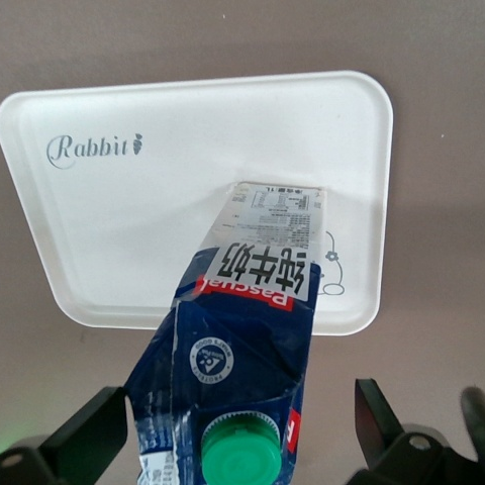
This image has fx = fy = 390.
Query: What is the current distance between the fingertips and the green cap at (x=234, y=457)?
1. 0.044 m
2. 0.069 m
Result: 1
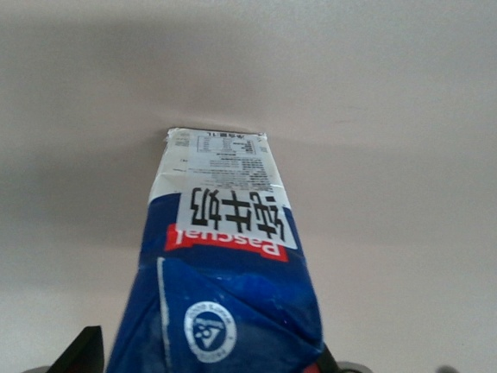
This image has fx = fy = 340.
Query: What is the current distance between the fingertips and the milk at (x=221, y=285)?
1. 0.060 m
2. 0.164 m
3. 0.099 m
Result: 1
